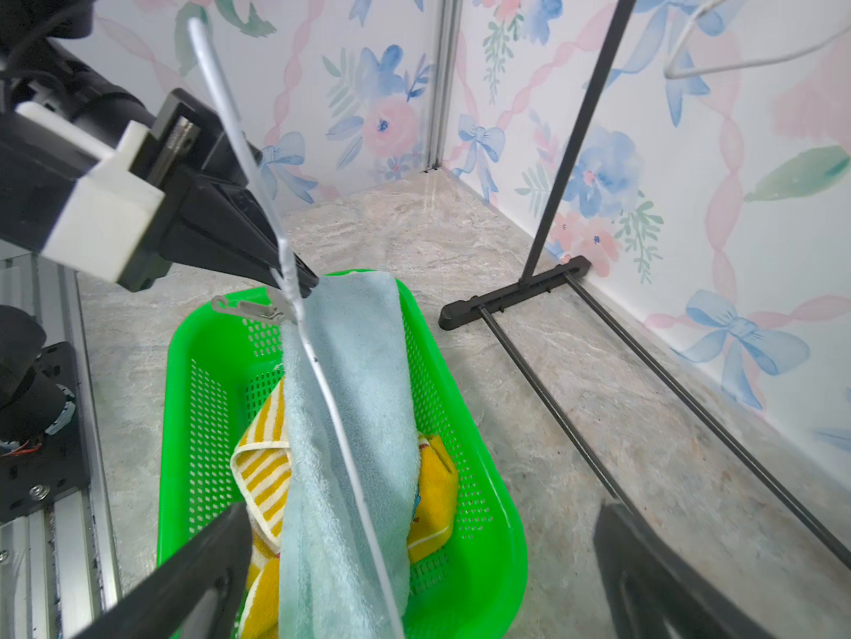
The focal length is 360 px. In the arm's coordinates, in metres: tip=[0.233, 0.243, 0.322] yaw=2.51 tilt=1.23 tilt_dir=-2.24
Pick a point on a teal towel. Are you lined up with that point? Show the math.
Teal towel: at (332, 602)
Where the gripper would land if it went straight down: (393, 637)
Gap right in the image ≈ -0.043 m
Gap up in the image ≈ 0.007 m
Image right, in the arm's axes = (cos(yaw), sin(yaw)) = (cos(2.51), sin(2.51)) = (-0.807, 0.590)
Image up, in the arm's axes = (-sin(yaw), cos(yaw)) = (-0.590, -0.807)
Move = gap right * image right + gap up * image up = -0.043 * (-0.807, 0.590) + 0.007 * (-0.590, -0.807) = (0.031, -0.031) m
New position = tip + move = (0.233, 0.243) + (0.031, -0.031) = (0.264, 0.212) m
Distance to move = sqrt(0.031^2 + (-0.031)^2) = 0.044 m
Lined up (within 0.02 m)? 0.044 >= 0.02, so no
